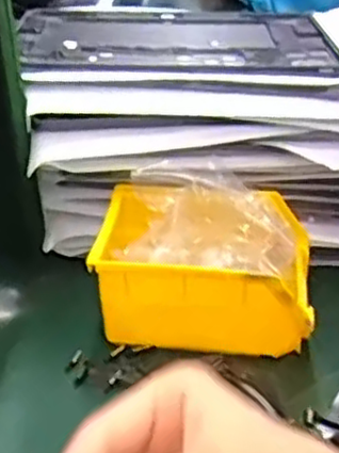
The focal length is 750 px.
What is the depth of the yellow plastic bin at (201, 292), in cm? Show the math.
Edges: (85, 262), (309, 262)
Physical size: about 15.0 cm
Apparent size = 309 - 85 = 224 px
Distance from the camera = focal length * physical size / apparent size = 750 * 15.0 / 224 = 50.2 cm
